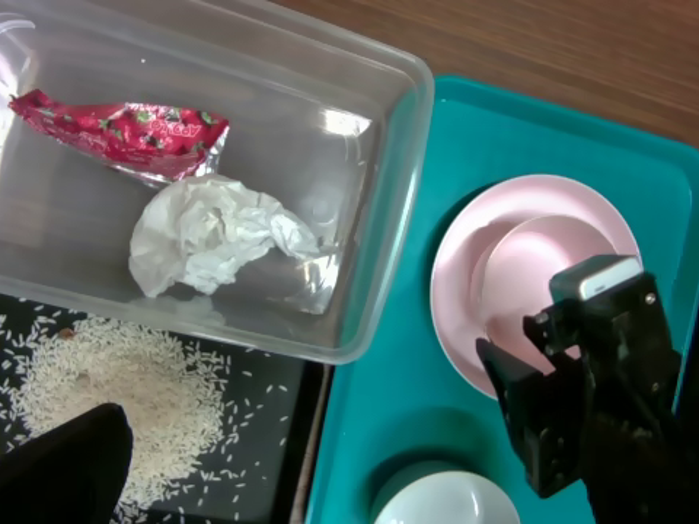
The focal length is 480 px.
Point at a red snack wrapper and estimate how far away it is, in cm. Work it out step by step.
Location: (155, 140)
Endpoints: (112, 167), (120, 103)
Size in pixels = sqrt((120 - 112)^2 + (167 - 103)^2) = 64 px
Real size ≈ 4.3 cm
Depth = focal length * real size / size in pixels = 480 * 4.3 / 64 = 32.2 cm
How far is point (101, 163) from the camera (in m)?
0.340
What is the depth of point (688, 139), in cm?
42.4
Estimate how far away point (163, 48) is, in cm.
34.2
